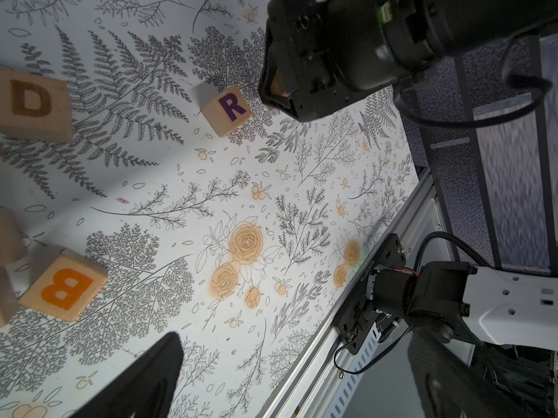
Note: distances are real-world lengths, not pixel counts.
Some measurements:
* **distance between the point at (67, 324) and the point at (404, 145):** 529 millimeters.
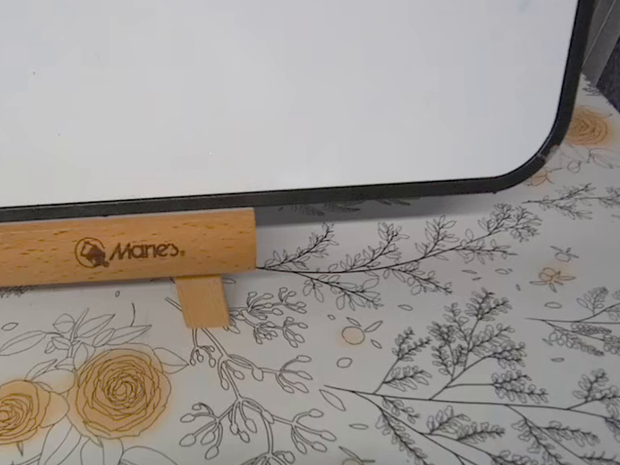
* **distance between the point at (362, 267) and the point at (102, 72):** 135 millimeters.
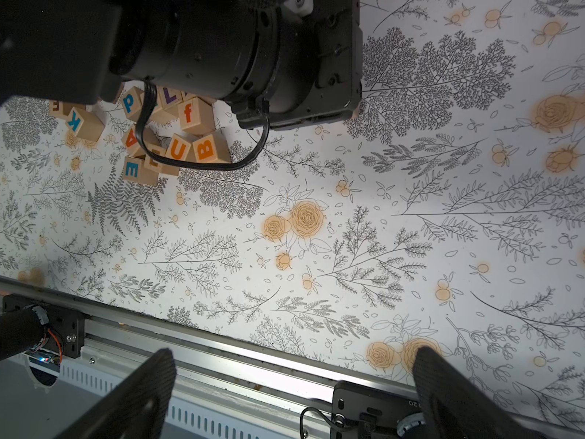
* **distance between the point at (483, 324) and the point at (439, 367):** 206 millimeters.
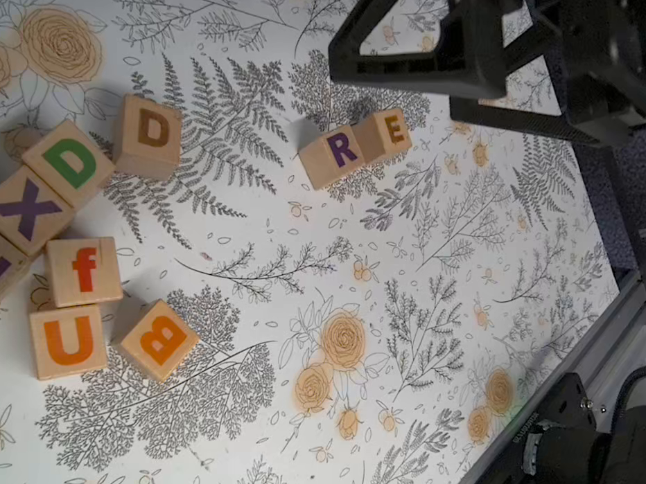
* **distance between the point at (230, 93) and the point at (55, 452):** 225 millimeters.
